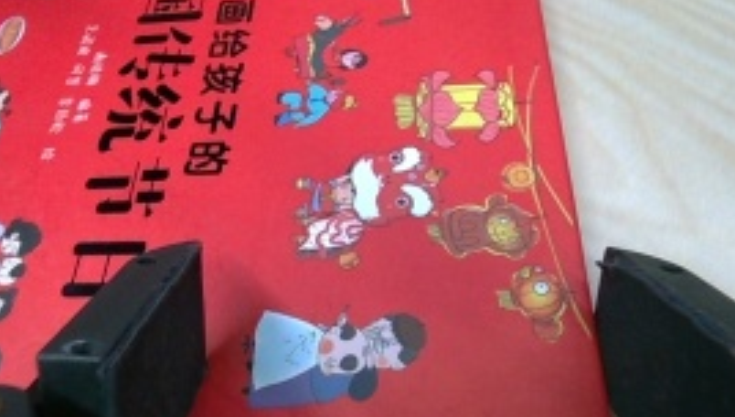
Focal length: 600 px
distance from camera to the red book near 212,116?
approx. 13.5 centimetres
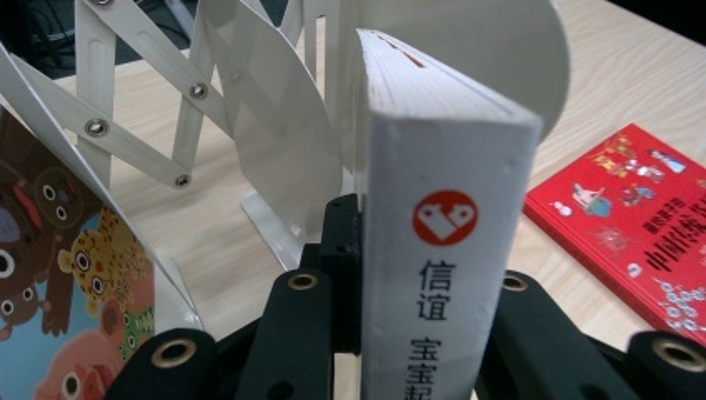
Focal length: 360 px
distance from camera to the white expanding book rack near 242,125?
approx. 20.0 centimetres
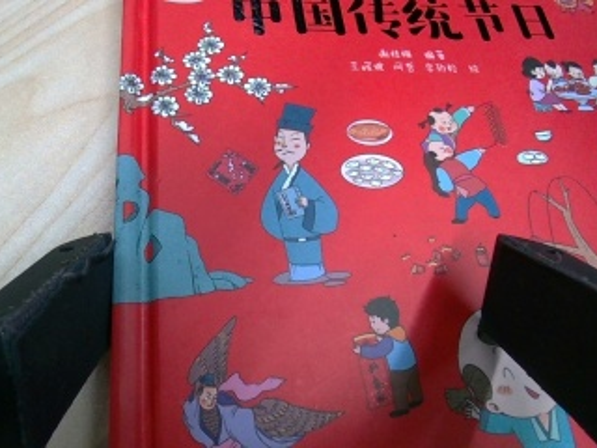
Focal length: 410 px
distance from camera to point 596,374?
approx. 6.7 centimetres
